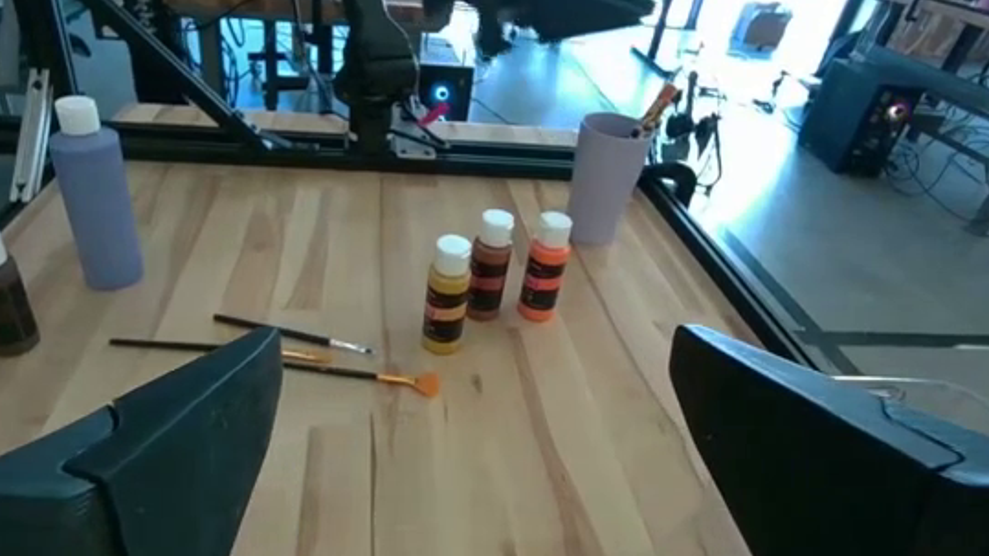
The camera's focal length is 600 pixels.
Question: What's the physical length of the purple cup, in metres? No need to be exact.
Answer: ~0.15 meters.

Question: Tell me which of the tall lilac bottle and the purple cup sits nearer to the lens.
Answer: The tall lilac bottle.

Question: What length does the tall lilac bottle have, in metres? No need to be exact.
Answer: ~0.17 meters.

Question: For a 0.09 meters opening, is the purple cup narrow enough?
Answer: Yes.

